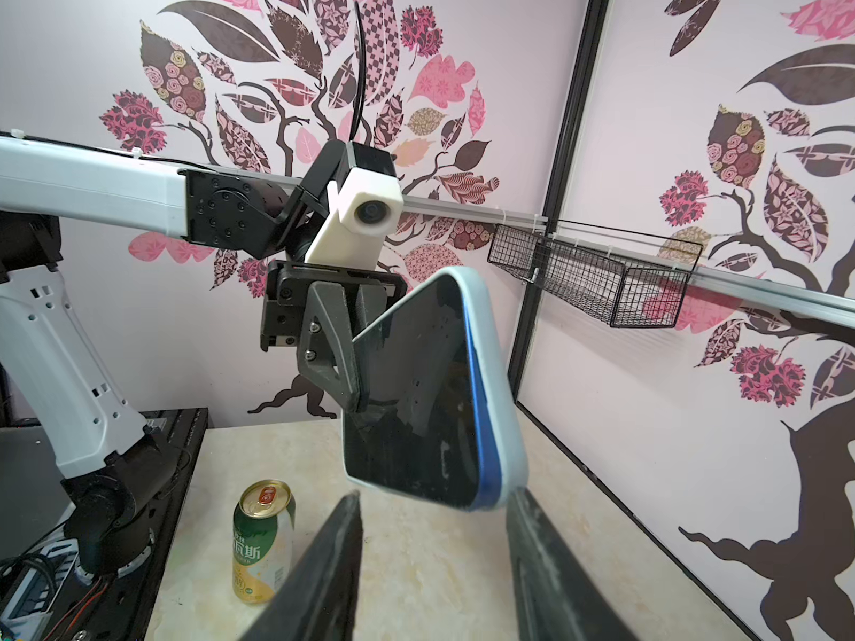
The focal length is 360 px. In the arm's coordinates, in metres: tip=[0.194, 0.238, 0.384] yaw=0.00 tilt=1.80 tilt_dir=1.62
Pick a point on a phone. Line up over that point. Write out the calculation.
Phone: at (412, 399)
Where the gripper would land: below the image
Error right in the image ~ -0.007 m
Error up in the image ~ 0.050 m
Image right, in the arm's axes = (cos(yaw), sin(yaw)) = (cos(0.00), sin(0.00)) = (1.000, 0.000)
Image up, in the arm's axes = (-sin(yaw), cos(yaw)) = (0.000, 1.000)
Move = error right * image right + error up * image up = -0.007 * (1.000, 0.000) + 0.050 * (0.000, 1.000) = (-0.007, 0.050) m
Goal = tip + move = (0.194, 0.238) + (-0.007, 0.050) = (0.187, 0.288) m
Length of the move = sqrt((-0.007)**2 + 0.050**2) = 0.050 m
Lined up before moving (within 0.02 m)? 0.050 >= 0.02, so no
